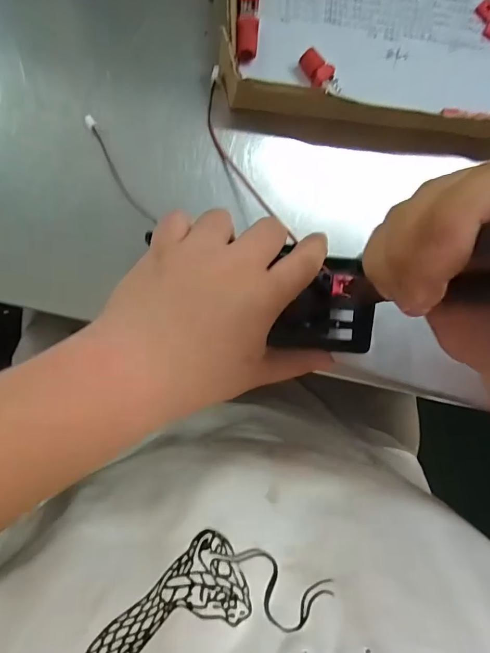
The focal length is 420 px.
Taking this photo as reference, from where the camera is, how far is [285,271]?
229 millimetres

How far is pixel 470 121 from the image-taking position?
28.1cm

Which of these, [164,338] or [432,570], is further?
[432,570]

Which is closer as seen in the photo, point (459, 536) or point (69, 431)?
point (69, 431)

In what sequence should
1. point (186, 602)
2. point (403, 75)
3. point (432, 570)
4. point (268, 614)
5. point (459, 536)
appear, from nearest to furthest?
1. point (186, 602)
2. point (268, 614)
3. point (432, 570)
4. point (459, 536)
5. point (403, 75)

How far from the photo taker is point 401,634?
0.190 m

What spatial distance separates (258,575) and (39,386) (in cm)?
14.8

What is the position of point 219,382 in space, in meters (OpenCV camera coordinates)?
(-0.013, 0.030, 0.221)

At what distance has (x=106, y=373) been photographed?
19.7 centimetres

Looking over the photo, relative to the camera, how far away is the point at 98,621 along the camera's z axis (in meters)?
0.178

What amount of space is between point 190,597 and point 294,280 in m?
0.162

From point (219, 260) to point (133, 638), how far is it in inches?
6.72

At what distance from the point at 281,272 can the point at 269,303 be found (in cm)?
1.9

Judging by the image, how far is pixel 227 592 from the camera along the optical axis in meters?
0.198

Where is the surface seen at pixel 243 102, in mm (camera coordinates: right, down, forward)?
(-1, -145, 269)

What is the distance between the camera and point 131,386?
0.200 meters

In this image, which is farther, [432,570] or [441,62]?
[441,62]

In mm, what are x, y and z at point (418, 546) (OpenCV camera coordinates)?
(101, 128, 241)

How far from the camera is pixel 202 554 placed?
20.7 cm

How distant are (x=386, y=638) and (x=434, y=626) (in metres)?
0.025

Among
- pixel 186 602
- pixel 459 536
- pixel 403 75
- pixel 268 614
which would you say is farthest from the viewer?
pixel 403 75

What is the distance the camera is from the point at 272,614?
204 millimetres

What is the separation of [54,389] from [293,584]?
15.7 centimetres
